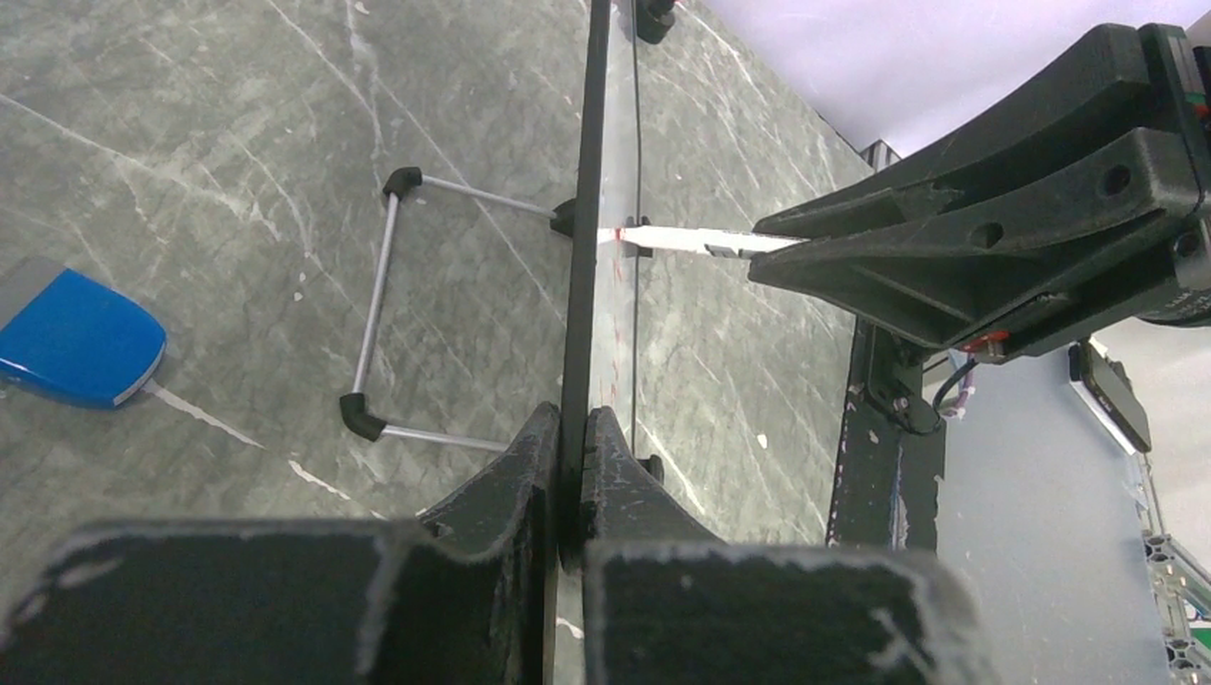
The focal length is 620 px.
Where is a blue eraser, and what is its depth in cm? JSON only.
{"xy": [82, 338], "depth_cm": 22.5}
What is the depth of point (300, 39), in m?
0.348
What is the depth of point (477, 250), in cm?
36.0
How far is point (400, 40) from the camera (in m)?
0.388
